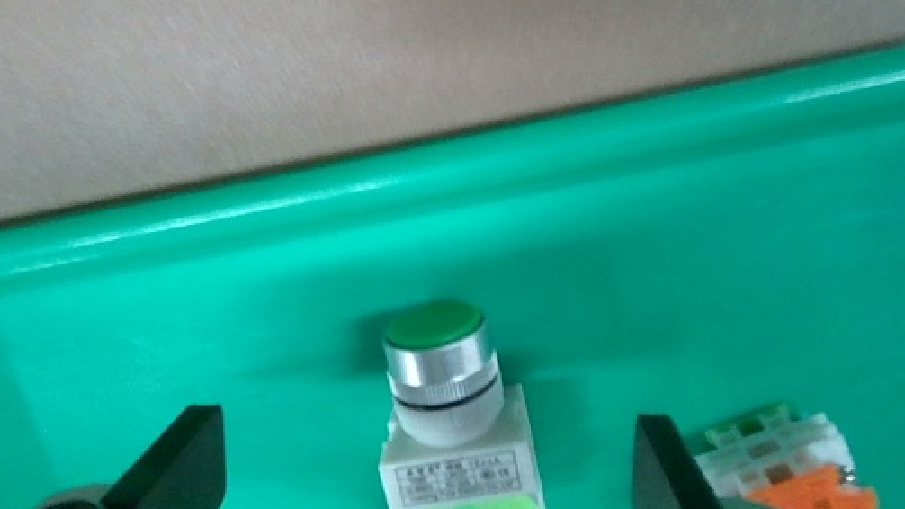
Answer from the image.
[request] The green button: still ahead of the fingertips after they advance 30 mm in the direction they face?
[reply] no
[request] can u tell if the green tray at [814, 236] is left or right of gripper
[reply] right
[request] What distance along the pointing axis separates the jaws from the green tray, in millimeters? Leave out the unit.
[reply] 21
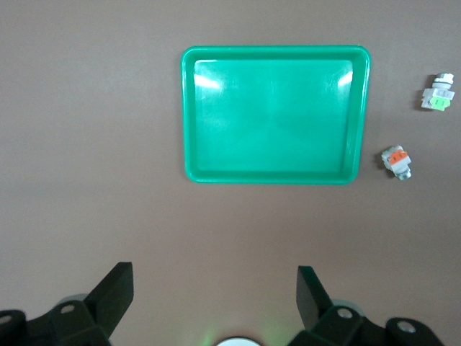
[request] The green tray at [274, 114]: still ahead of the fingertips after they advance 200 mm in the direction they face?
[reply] yes
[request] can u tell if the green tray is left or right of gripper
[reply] right
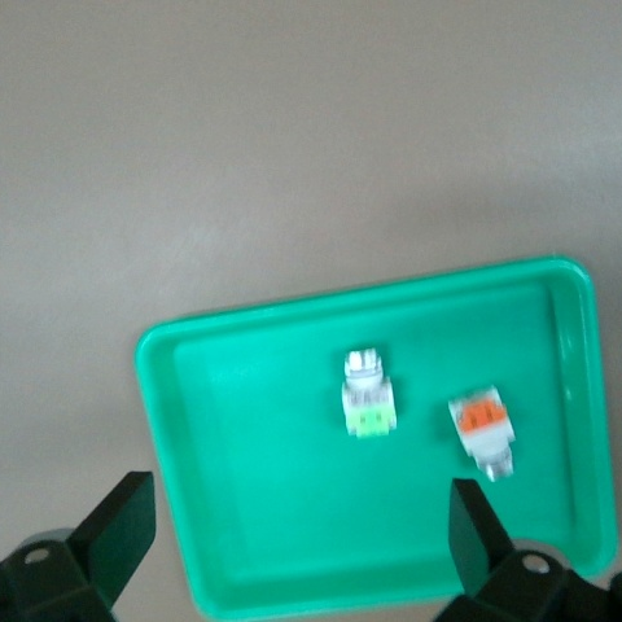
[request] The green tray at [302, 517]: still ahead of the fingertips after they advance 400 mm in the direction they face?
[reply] no
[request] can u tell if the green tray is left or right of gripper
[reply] left
